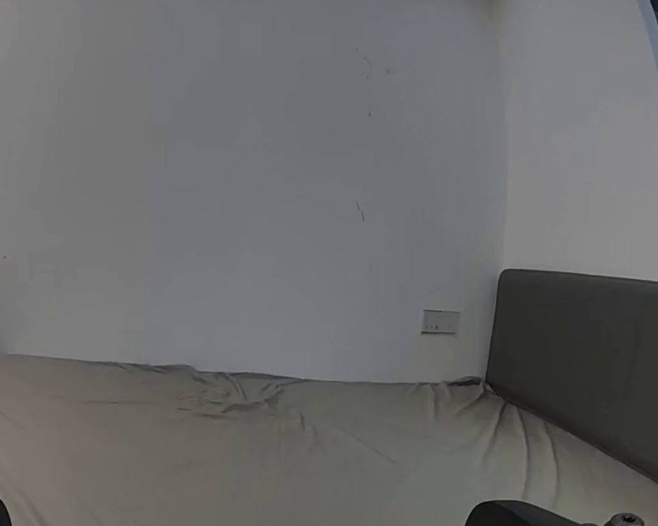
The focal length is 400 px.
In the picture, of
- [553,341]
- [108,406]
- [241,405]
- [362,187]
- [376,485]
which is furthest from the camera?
[362,187]

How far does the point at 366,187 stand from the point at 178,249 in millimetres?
739

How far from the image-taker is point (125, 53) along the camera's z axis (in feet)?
4.16

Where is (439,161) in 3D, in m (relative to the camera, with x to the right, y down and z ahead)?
(0.464, -0.415, 1.594)

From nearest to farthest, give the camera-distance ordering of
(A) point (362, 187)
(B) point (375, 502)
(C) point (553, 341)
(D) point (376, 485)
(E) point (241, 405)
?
(B) point (375, 502), (D) point (376, 485), (E) point (241, 405), (C) point (553, 341), (A) point (362, 187)

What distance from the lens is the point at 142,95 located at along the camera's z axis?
129.2 cm

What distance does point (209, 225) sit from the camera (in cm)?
136.9

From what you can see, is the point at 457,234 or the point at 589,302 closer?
the point at 589,302

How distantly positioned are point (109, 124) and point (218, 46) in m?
0.52

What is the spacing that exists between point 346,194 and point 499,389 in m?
0.99

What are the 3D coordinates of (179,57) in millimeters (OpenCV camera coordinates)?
(-528, -806, 1324)

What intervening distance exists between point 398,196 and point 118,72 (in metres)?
1.18

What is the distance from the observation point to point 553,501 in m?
0.70

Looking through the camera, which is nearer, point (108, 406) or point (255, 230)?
point (108, 406)

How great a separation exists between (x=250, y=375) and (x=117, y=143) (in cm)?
99.9

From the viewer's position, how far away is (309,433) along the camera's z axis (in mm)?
974

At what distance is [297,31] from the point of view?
144.3cm

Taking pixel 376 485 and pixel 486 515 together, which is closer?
pixel 486 515

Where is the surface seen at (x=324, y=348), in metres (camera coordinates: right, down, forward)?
(-0.012, 0.322, 1.482)

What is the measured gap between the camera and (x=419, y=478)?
801mm

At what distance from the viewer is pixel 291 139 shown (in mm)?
1441

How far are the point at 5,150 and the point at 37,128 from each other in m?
0.16

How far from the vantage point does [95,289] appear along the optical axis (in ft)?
4.14
